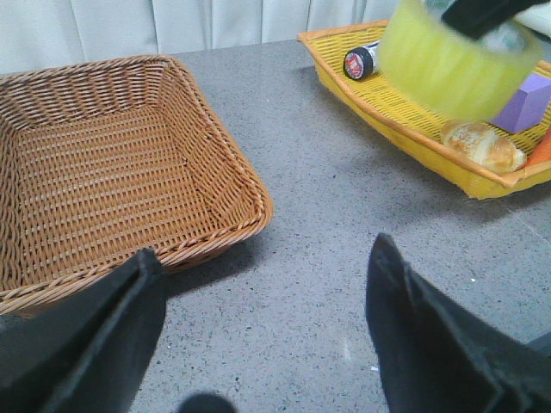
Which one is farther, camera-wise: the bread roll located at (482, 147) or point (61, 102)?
Farther: point (61, 102)
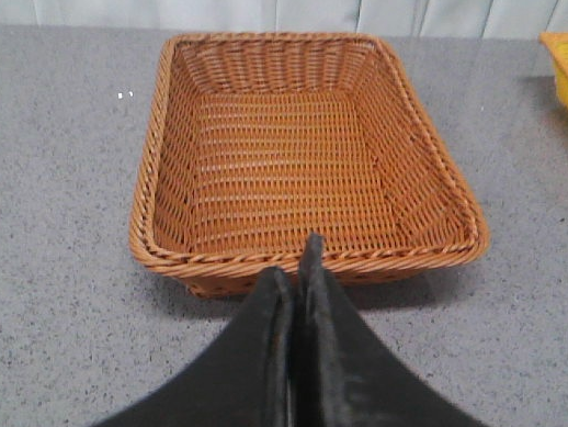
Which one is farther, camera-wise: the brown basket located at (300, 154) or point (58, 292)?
Farther: the brown basket located at (300, 154)
